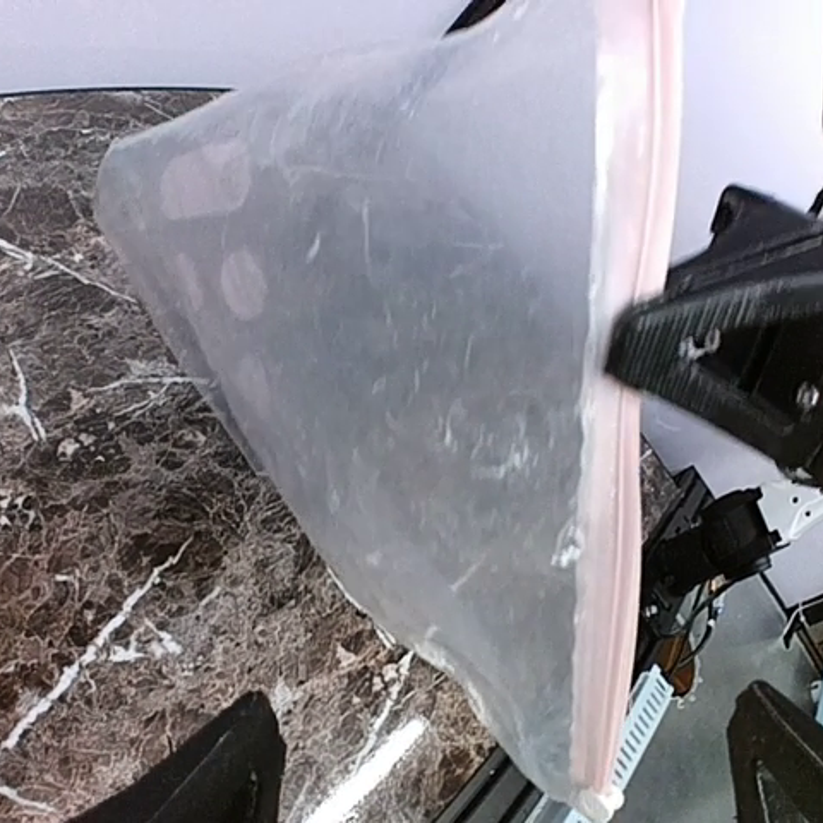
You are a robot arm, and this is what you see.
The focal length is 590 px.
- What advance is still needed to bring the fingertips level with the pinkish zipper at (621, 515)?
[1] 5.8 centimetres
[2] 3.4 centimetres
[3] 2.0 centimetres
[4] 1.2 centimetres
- 1
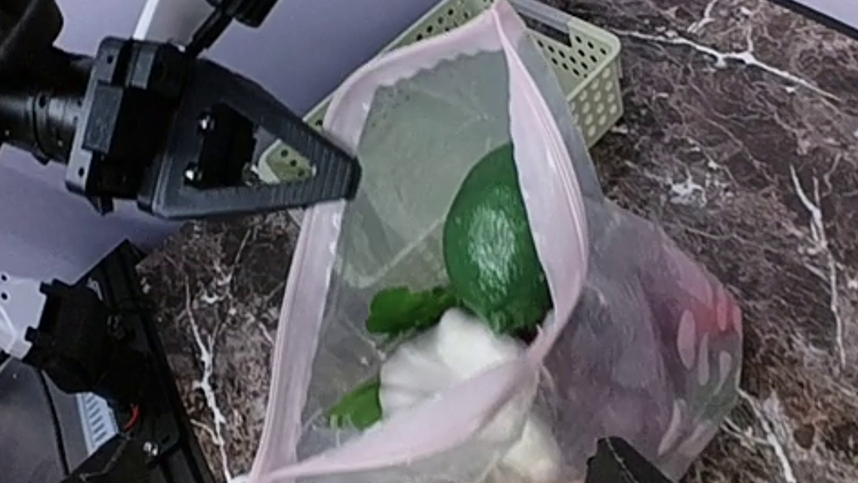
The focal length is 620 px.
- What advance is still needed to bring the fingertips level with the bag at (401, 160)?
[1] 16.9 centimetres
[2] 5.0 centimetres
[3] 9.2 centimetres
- 1
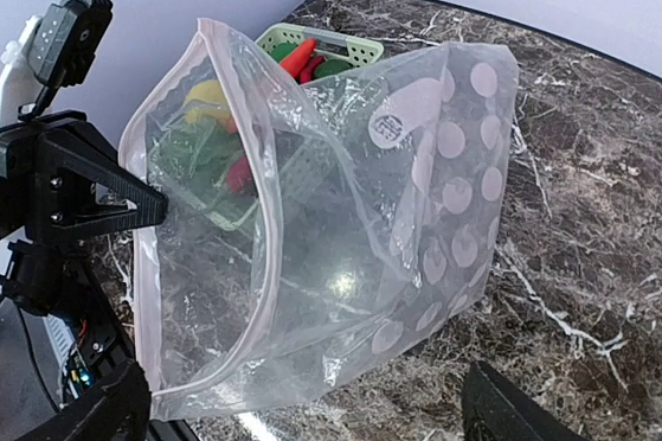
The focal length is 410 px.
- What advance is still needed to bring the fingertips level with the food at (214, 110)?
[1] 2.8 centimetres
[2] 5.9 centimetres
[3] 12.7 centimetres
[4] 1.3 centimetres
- 3
